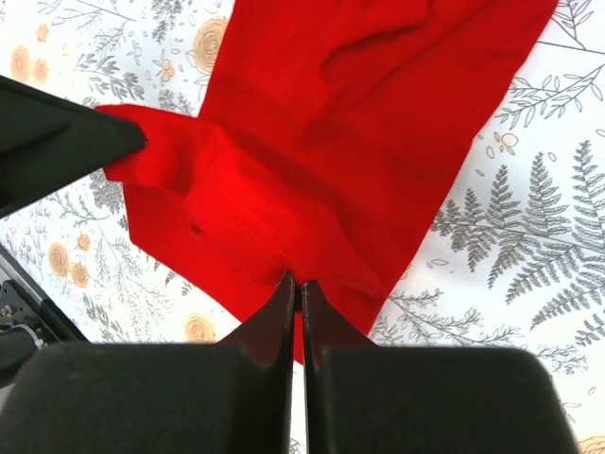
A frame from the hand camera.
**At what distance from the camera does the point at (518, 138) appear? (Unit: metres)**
I'd say 0.196 metres.

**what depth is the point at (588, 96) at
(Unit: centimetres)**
About 18.0 centimetres.

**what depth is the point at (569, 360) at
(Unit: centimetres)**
Around 19.7 centimetres.

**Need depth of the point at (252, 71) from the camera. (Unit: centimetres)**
About 26.1 centimetres from the camera.

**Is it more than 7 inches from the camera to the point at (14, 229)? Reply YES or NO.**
YES.

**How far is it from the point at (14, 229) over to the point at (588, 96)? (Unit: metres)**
I'd say 0.570 metres.

